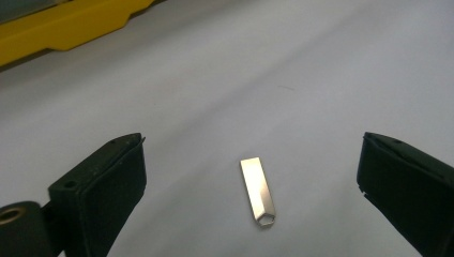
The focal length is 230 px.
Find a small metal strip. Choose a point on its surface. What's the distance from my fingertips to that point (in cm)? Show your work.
Where the fingertips would meet: pixel (246, 144), depth ≈ 11.4 cm
Small metal strip: pixel (257, 191), depth ≈ 13.1 cm
Forward = object depth - fingertip depth = 13.1 - 11.4 = 1.7 cm
Right of the fingertips ≈ 0.8 cm
Down from the fingertips ≈ 2.8 cm
Straight-line distance = √(forward² + right² + down²) = √(1.7² + 0.8² + 2.8²) = 3.4 cm
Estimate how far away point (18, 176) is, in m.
0.129
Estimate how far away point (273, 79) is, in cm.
17.3
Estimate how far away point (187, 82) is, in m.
0.167
